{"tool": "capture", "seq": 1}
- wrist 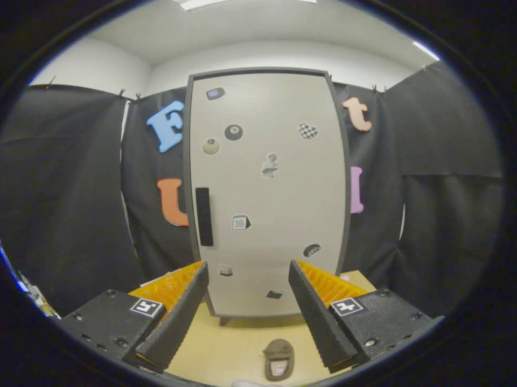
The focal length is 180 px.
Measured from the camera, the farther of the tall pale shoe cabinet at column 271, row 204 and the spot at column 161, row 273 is the spot at column 161, row 273.
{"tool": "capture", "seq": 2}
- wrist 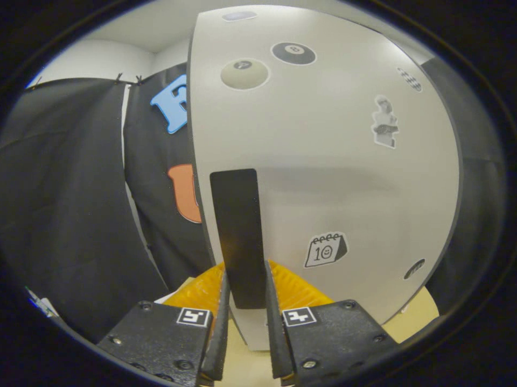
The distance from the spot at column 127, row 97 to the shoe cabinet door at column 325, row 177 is 121.9 cm.
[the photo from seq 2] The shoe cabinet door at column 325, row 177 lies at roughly 14.9 cm from the camera.
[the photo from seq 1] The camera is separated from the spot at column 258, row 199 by 38.6 cm.
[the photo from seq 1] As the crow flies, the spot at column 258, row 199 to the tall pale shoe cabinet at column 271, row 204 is 3.2 cm.
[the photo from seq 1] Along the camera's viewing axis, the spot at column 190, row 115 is 37.3 cm out.
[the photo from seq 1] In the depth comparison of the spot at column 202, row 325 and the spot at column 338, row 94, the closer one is the spot at column 202, row 325.
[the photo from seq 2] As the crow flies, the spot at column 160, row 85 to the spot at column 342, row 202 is 104.9 cm.
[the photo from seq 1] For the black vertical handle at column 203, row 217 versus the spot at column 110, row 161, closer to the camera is the black vertical handle at column 203, row 217.
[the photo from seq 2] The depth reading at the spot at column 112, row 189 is 67.5 cm.
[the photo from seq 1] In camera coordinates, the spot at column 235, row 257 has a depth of 39.9 cm.
